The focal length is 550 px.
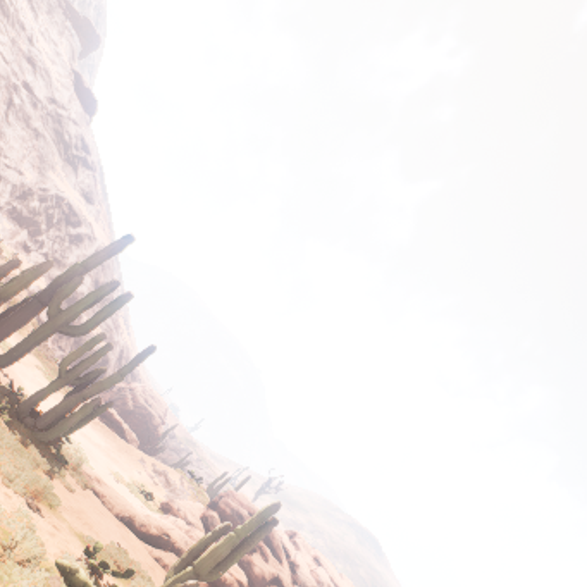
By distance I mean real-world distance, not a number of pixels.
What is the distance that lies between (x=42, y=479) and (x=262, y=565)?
1420 cm

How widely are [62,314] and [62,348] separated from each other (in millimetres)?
29883

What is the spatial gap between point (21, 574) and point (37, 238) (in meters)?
41.6

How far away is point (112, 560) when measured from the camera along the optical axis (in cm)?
1078

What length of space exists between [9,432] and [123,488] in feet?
33.7

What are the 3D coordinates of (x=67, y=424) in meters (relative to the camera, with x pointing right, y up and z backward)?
(-5.81, -3.50, -14.22)

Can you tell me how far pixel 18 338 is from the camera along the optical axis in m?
26.3

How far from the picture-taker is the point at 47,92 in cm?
5217

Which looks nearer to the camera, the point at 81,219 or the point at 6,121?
the point at 6,121

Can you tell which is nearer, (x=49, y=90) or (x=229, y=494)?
(x=229, y=494)

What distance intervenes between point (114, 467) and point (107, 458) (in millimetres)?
476

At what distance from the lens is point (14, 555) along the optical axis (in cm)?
705

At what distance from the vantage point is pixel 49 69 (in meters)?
53.9

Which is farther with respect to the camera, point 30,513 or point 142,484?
point 142,484

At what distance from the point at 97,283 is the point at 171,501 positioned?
3273cm

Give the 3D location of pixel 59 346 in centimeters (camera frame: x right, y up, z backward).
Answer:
(-1792, -452, -4326)

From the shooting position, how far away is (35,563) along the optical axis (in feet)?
24.8

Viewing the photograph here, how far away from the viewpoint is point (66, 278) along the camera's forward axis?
16871mm

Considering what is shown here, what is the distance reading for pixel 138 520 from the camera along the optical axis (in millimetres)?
16235

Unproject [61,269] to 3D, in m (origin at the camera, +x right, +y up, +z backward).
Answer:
(-18.33, 1.42, -45.56)

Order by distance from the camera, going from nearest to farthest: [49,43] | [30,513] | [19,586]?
[19,586]
[30,513]
[49,43]

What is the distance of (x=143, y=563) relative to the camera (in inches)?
553

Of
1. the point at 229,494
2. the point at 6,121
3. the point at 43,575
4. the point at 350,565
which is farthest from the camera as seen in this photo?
the point at 350,565
